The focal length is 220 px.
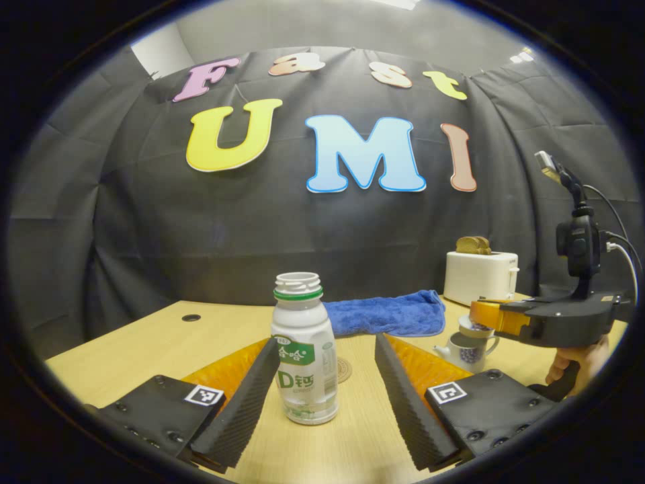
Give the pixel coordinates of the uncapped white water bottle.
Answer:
[304, 349]

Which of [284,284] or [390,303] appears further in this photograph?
[390,303]

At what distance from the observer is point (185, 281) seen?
646mm

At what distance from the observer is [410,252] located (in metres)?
0.655

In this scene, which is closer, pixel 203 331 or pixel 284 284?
pixel 284 284

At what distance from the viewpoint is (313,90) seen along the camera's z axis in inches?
24.48

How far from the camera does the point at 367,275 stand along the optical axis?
0.652 meters

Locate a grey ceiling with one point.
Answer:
[308,27]

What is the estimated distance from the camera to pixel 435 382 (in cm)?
7.1

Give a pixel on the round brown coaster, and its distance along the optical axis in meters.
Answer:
(343, 370), 0.312 meters

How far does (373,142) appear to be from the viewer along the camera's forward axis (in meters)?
0.631

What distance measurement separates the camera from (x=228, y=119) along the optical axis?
62.9cm

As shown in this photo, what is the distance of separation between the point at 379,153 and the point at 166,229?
2.684 feet

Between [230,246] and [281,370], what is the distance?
0.567 metres

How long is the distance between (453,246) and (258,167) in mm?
745

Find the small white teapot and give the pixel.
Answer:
(470, 347)

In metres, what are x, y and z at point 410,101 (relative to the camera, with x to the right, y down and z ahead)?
(0.362, -0.660, 0.632)

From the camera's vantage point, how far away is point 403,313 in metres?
0.496

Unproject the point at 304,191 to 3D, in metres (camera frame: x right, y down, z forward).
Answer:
(-0.057, -0.178, 0.645)

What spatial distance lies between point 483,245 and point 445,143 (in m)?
0.474

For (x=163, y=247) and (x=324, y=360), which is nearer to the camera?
(x=324, y=360)
